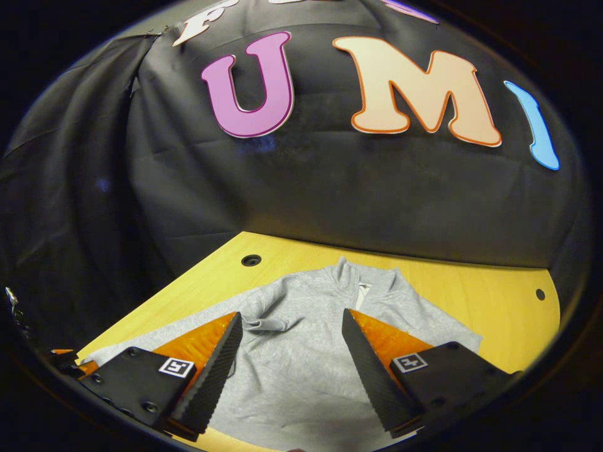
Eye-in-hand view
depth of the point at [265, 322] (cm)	25.4
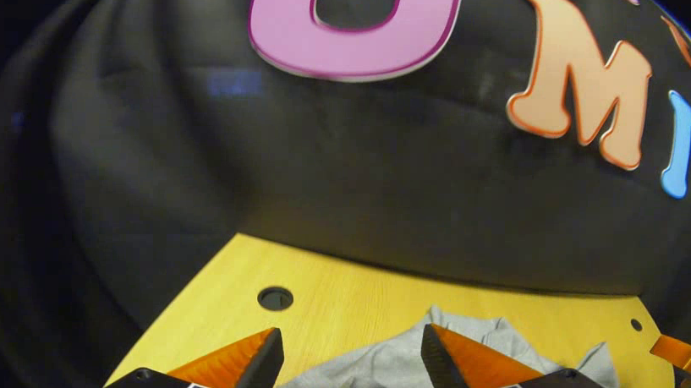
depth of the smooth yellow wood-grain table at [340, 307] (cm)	37.6
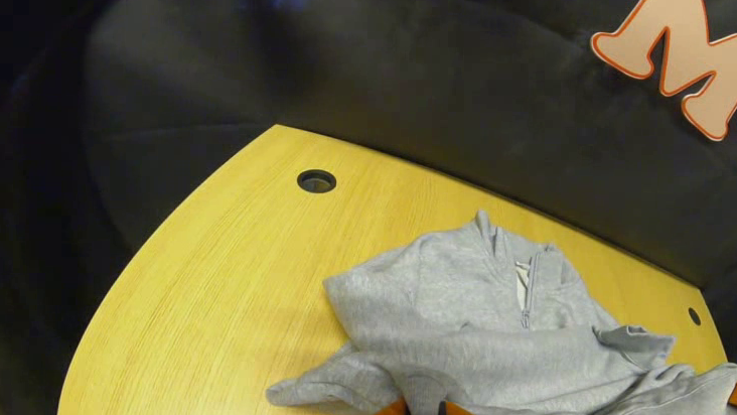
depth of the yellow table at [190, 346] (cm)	23.6
